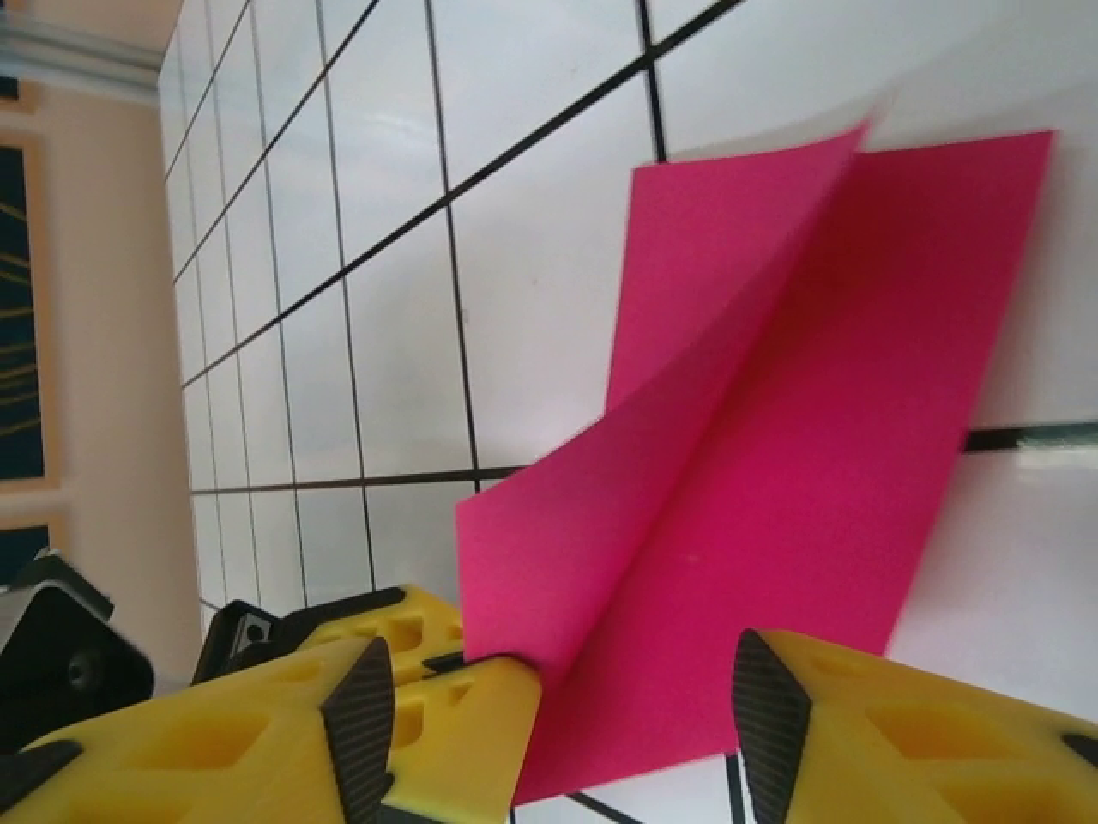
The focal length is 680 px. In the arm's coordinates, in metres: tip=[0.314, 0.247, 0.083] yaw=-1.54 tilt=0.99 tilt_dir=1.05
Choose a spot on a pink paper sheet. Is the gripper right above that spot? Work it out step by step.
Pink paper sheet: pixel (817, 290)
Going straight down, the gripper lands at: (837, 584)
Offset right in the picture ≈ -0.001 m
Offset up in the picture ≈ 0.059 m
Picture right, in the arm's axes = (cos(yaw), sin(yaw)) = (cos(-1.54), sin(-1.54)) = (0.031, -1.000)
Picture up, in the arm's axes = (-sin(yaw), cos(yaw)) = (1.000, 0.031)
Move = offset right × picture right + offset up × picture up = -0.001 × (0.031, -1.000) + 0.059 × (1.000, 0.031) = (0.059, 0.003) m
New position = tip + move = (0.314, 0.247) + (0.059, 0.003) = (0.373, 0.250) m
Distance to move = √(0.059² + 0.003²) = 0.059 m
Lined up (within 0.02 m)? 0.059 ≥ 0.02, so no
